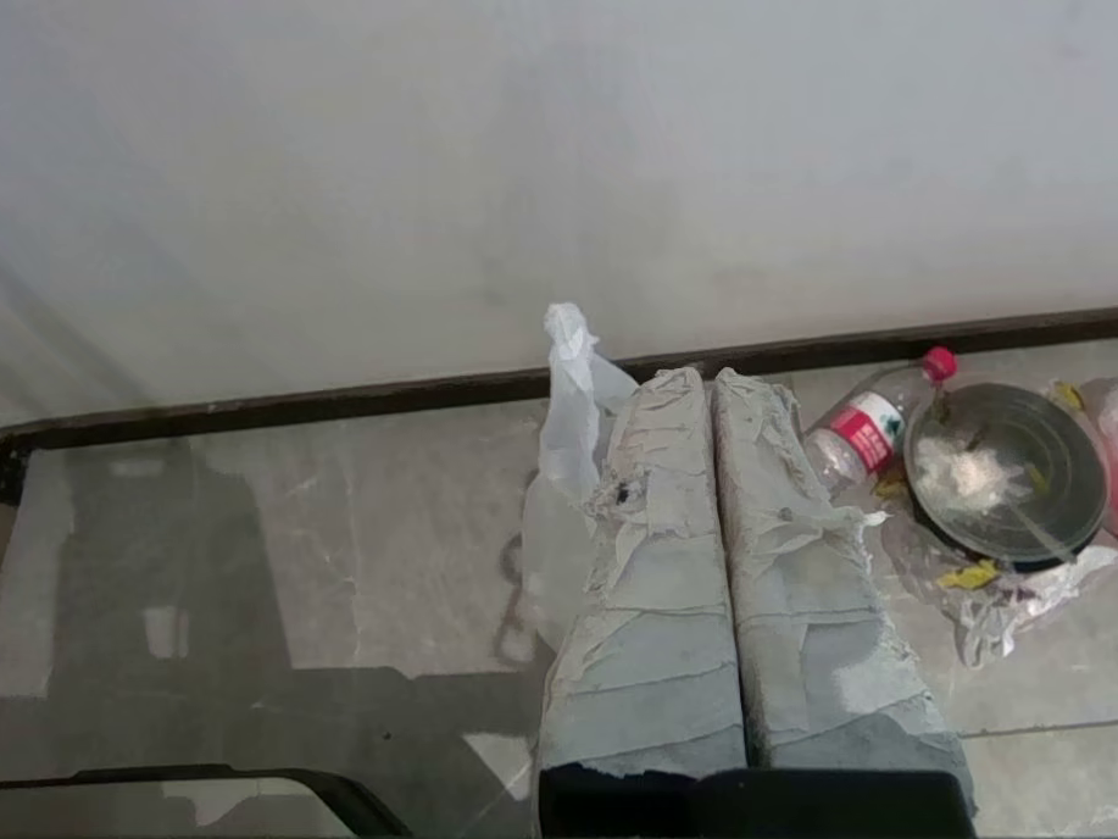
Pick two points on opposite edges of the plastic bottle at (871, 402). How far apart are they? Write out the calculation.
Actual size ≈ 6.2 cm
Endpoints: (856, 386), (900, 433)
Size in pixels = √((900 − 856)² + (433 − 386)²) = 64 px
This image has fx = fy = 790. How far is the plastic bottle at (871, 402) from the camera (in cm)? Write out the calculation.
Depth = focal length × actual size ÷ size in pixels = 790 × 6.2 ÷ 64 = 76.5 cm
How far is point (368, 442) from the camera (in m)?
0.818
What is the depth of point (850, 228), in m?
0.628
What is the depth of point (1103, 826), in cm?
63.5
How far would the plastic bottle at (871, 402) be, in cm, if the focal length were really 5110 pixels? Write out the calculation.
Depth = focal length × actual size ÷ size in pixels = 5110 × 6.2 ÷ 64 = 495.0 cm
